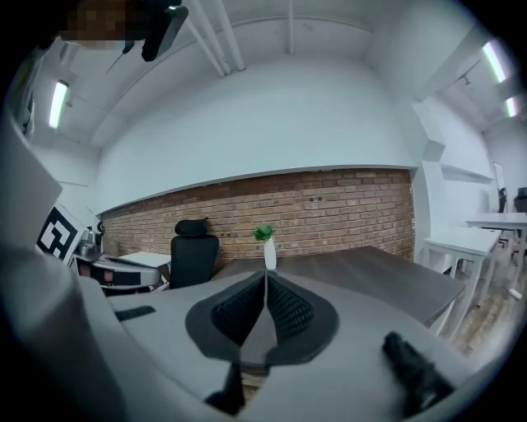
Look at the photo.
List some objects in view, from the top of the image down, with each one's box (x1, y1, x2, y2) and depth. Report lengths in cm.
1. black office chair: [169, 218, 219, 288]; 92.9 cm
2. green plant: [253, 225, 274, 241]; 77.0 cm
3. white vase: [264, 237, 277, 270]; 77.8 cm

